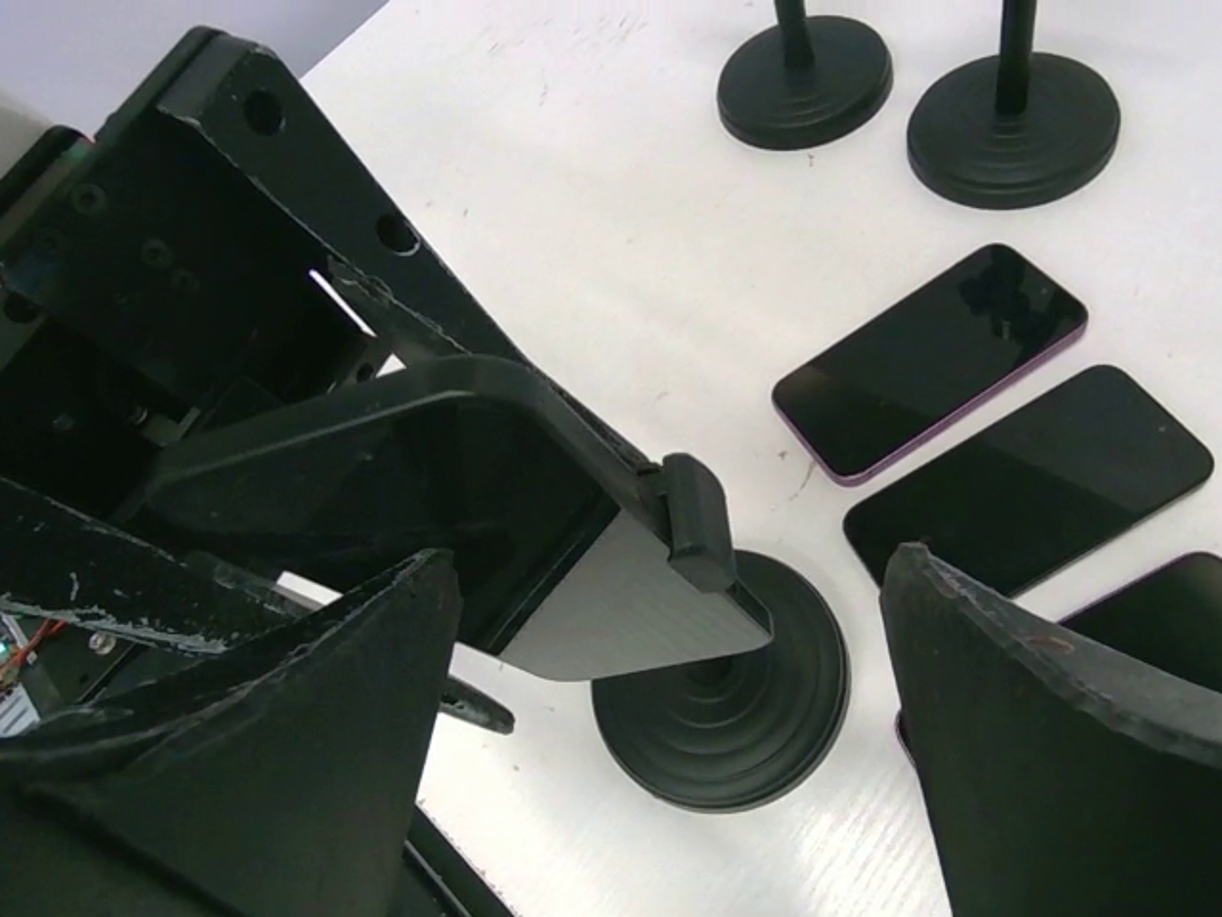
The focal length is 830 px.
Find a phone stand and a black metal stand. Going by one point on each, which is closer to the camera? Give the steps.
Phone stand: pixel (722, 726), depth ≈ 34.3 cm
Black metal stand: pixel (1014, 123), depth ≈ 45.2 cm
Compare the depths: 34.3 < 45.2
Closer: phone stand
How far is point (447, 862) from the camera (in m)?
0.355
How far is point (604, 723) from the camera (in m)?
0.357
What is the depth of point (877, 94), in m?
0.503
